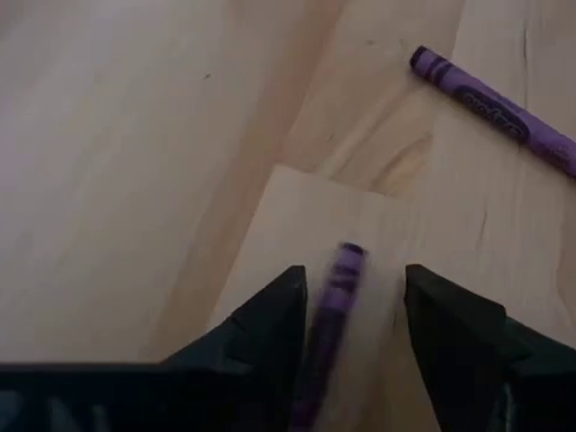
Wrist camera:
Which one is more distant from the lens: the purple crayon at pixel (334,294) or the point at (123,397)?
The purple crayon at pixel (334,294).
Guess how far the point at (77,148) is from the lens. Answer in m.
About 0.133 m.
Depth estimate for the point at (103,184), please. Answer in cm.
About 12.8 cm.
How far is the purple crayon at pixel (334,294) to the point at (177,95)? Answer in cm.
About 8.7 cm.
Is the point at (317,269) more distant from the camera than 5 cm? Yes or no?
Yes.
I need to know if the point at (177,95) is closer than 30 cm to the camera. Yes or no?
Yes.
